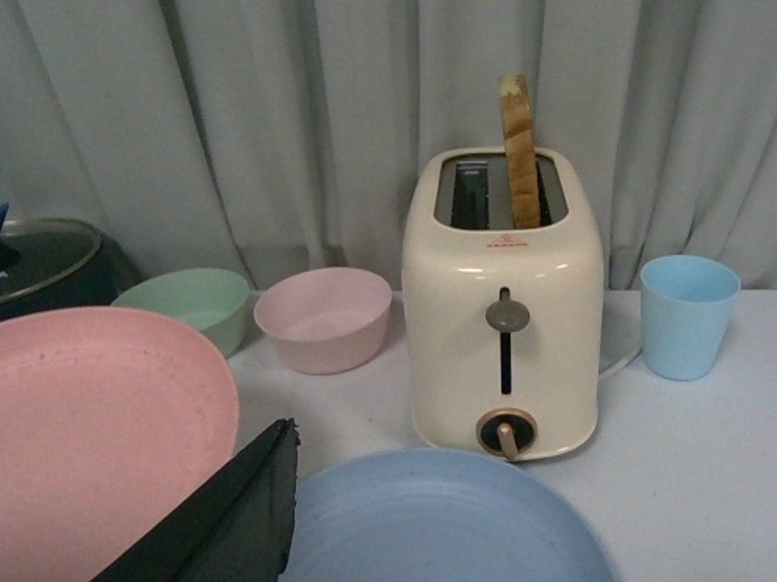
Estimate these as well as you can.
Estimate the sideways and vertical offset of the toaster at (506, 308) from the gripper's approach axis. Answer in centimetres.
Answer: 0.8 right; 11.5 down
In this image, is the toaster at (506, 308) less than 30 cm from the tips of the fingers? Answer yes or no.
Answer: Yes.
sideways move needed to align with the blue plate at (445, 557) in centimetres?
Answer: 2.7 left
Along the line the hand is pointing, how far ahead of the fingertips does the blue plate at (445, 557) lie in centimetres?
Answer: 16.0
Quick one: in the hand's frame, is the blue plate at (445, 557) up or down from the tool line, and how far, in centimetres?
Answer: 25.4 down
